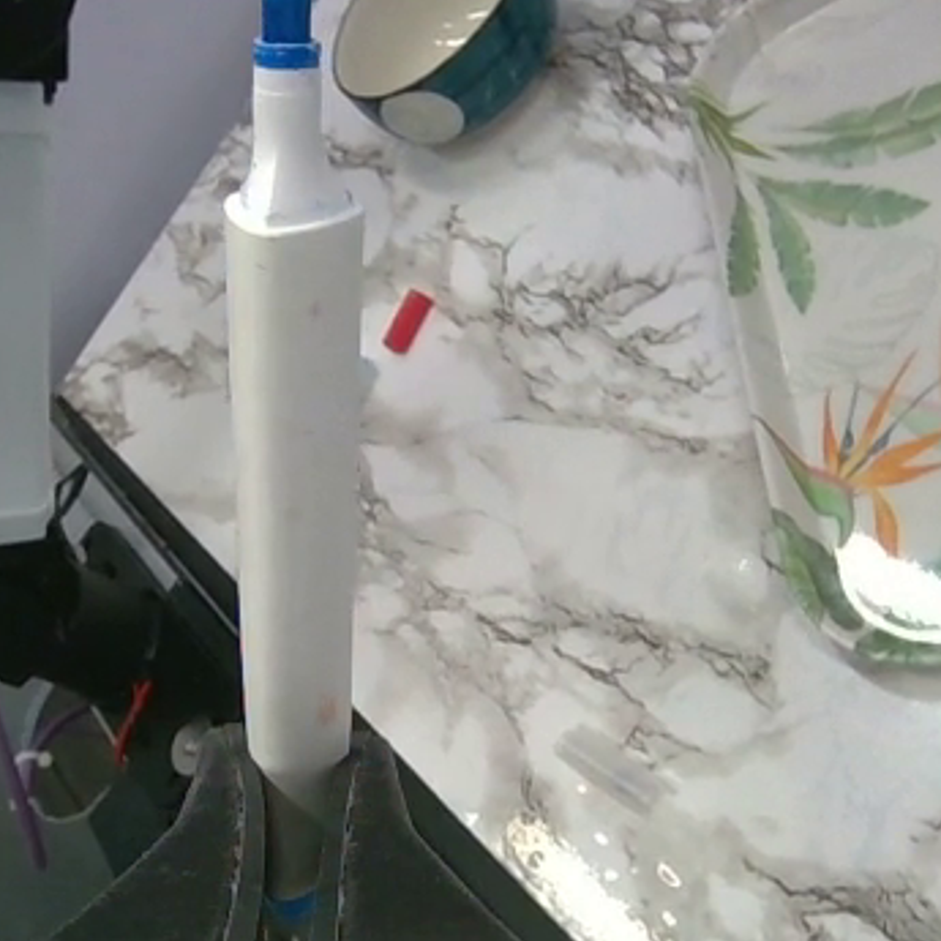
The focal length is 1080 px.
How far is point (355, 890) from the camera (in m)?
0.089
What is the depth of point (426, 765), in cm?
44.1
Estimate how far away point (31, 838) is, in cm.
57.9
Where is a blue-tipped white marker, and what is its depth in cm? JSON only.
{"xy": [290, 216], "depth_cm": 8.9}
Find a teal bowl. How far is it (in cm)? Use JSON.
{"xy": [413, 75], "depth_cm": 53.8}
